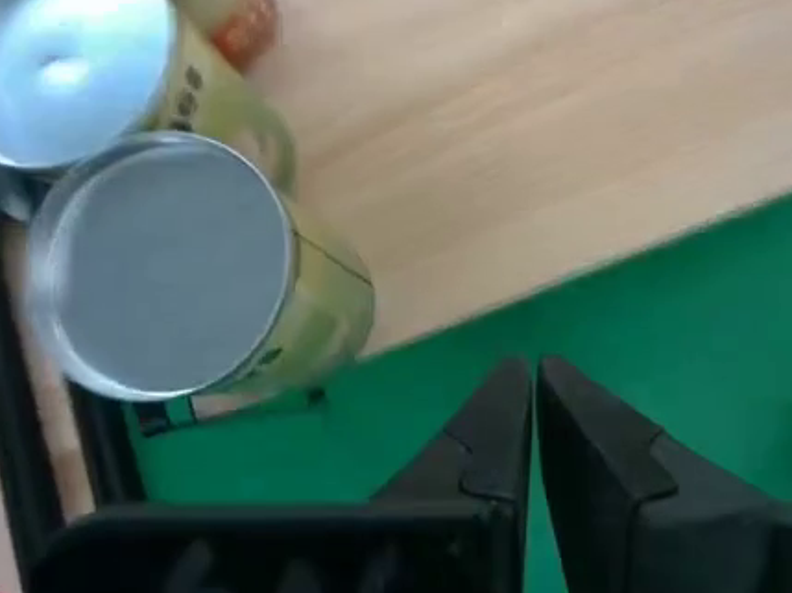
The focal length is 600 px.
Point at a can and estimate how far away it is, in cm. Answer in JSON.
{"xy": [200, 290], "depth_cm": 14.6}
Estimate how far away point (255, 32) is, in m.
0.235
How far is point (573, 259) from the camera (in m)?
0.243
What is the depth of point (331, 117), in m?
0.255
